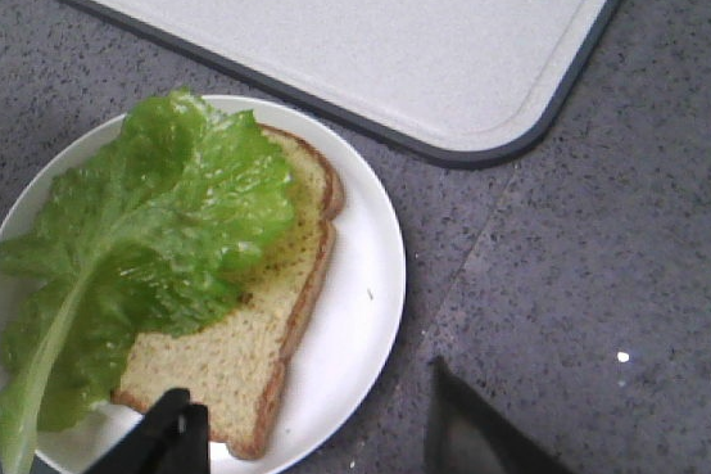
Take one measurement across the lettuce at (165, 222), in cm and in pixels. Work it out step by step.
Actual span ≈ 13.9 cm
Edge pixels: (6, 365), (263, 136)
Span in the image = sqrt((263 - 6)^2 + (365 - 136)^2) = 344 px
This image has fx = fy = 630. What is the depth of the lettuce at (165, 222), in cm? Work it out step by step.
Distance from the camera = focal length * actual span / span in the image = 630 * 13.9 / 344 = 25.5 cm
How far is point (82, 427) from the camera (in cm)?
25.8
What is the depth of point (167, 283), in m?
0.254
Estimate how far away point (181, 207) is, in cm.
25.5
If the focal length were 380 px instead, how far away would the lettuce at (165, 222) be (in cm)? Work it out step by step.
Distance from the camera = focal length * actual span / span in the image = 380 * 13.9 / 344 = 15.4 cm
